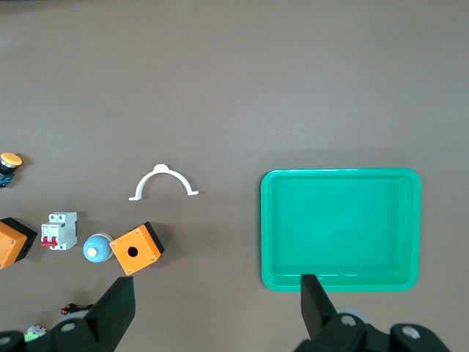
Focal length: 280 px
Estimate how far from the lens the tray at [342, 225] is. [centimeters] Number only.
62.0
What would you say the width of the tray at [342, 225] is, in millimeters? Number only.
330
